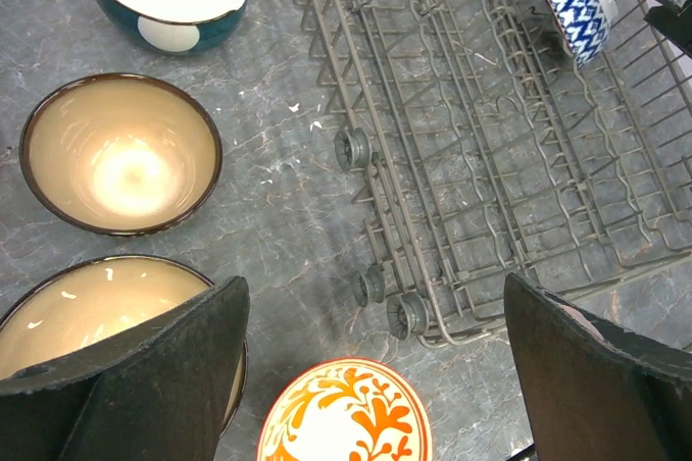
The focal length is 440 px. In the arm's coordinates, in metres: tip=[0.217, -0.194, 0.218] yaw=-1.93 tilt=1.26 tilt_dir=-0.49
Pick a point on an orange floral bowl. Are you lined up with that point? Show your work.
Orange floral bowl: at (347, 425)
Going straight down, the gripper lands at: (277, 345)
Error right in the picture ≈ 0.052 m
Error up in the picture ≈ -0.056 m
Picture right, in the arm's axes = (cos(yaw), sin(yaw)) = (cos(-1.93), sin(-1.93)) = (-0.352, -0.936)
Picture up, in the arm's axes = (-sin(yaw), cos(yaw)) = (0.936, -0.352)
Move = error right × picture right + error up × picture up = 0.052 × (-0.352, -0.936) + (-0.056) × (0.936, -0.352) = (-0.071, -0.029) m
New position = tip + move = (0.217, -0.194) + (-0.071, -0.029) = (0.146, -0.223) m
Length of the move = √((-0.071)² + (-0.029)²) = 0.077 m
Lined up (within 0.02 m)? 0.077 ≥ 0.02, so no
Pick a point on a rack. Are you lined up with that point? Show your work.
Rack: at (555, 172)
Going straight down, the gripper lands at: (277, 345)
Error right in the picture ≈ 0.291 m
Error up in the picture ≈ 0.194 m
Picture right, in the arm's axes = (cos(yaw), sin(yaw)) = (cos(-1.93), sin(-1.93)) = (-0.352, -0.936)
Picture up, in the arm's axes = (-sin(yaw), cos(yaw)) = (0.936, -0.352)
Move = error right × picture right + error up × picture up = 0.291 × (-0.352, -0.936) + 0.194 × (0.936, -0.352) = (0.079, -0.341) m
New position = tip + move = (0.217, -0.194) + (0.079, -0.341) = (0.296, -0.535) m
Length of the move = √(0.079² + (-0.341)²) = 0.350 m
Lined up (within 0.02 m)? 0.350 ≥ 0.02, so no
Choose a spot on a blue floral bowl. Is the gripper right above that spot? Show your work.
Blue floral bowl: at (180, 19)
Going straight down, the gripper lands at: (277, 345)
Error right in the picture ≈ -0.095 m
Error up in the picture ≈ 0.216 m
Picture right, in the arm's axes = (cos(yaw), sin(yaw)) = (cos(-1.93), sin(-1.93)) = (-0.352, -0.936)
Picture up, in the arm's axes = (-sin(yaw), cos(yaw)) = (0.936, -0.352)
Move = error right × picture right + error up × picture up = -0.095 × (-0.352, -0.936) + 0.216 × (0.936, -0.352) = (0.236, 0.013) m
New position = tip + move = (0.217, -0.194) + (0.236, 0.013) = (0.453, -0.181) m
Length of the move = √(0.236² + 0.013²) = 0.236 m
Lined up (within 0.02 m)? 0.236 ≥ 0.02, so no
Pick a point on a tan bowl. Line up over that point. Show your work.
Tan bowl: at (122, 153)
Going straight down, the gripper lands at: (277, 345)
Error right in the picture ≈ -0.124 m
Error up in the picture ≈ 0.130 m
Picture right, in the arm's axes = (cos(yaw), sin(yaw)) = (cos(-1.93), sin(-1.93)) = (-0.352, -0.936)
Picture up, in the arm's axes = (-sin(yaw), cos(yaw)) = (0.936, -0.352)
Move = error right × picture right + error up × picture up = -0.124 × (-0.352, -0.936) + 0.130 × (0.936, -0.352) = (0.165, 0.070) m
New position = tip + move = (0.217, -0.194) + (0.165, 0.070) = (0.382, -0.124) m
Length of the move = √(0.165² + 0.070²) = 0.179 m
Already lined up (within 0.02 m)? 0.179 ≥ 0.02, so no
